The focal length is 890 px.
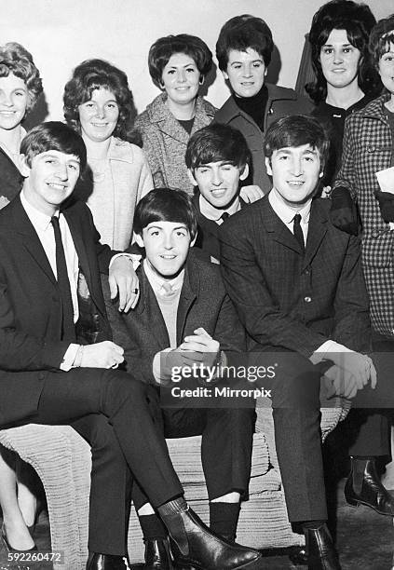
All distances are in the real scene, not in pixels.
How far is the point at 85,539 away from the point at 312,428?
2.58ft

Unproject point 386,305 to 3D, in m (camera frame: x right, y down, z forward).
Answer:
(0.69, 0.07, 3.27)

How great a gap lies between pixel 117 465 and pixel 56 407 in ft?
0.88

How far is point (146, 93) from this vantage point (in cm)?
409

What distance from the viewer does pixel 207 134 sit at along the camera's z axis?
3.45 metres

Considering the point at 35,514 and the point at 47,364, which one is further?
the point at 35,514

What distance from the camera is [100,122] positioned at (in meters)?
3.55

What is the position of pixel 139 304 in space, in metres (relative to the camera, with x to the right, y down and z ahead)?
(-0.20, 0.07, 3.08)

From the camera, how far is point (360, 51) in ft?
12.1

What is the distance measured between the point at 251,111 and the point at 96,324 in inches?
52.8

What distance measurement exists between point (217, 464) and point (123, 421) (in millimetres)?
386

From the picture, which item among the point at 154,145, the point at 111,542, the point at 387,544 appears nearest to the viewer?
the point at 111,542

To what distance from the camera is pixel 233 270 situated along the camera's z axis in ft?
10.4

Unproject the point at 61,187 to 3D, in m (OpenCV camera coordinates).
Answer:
(-0.44, -0.32, 2.91)

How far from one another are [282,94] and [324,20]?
1.14ft

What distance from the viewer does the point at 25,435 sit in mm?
2748

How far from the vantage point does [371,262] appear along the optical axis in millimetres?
3266

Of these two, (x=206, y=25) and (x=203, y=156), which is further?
(x=206, y=25)

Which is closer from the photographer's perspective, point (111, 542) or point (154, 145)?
point (111, 542)

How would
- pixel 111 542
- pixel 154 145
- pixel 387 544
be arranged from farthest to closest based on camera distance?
1. pixel 154 145
2. pixel 387 544
3. pixel 111 542

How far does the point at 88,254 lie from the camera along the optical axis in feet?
10.0

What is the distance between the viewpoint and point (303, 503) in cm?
274

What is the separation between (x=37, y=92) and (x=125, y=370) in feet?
4.07
